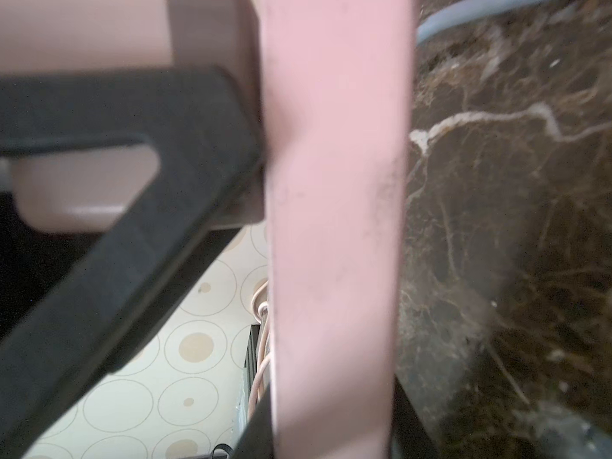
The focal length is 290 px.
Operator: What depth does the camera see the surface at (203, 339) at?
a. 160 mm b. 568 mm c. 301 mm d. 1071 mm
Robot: b
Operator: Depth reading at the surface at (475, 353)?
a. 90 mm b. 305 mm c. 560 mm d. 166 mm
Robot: a
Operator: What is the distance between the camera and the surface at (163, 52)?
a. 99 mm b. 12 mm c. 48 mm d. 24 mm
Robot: c
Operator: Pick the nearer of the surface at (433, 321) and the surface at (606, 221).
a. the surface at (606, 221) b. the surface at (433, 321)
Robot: a
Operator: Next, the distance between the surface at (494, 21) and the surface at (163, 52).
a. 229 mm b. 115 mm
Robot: b
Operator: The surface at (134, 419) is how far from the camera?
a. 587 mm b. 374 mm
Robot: a
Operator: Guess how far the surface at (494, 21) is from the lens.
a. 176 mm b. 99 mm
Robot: b
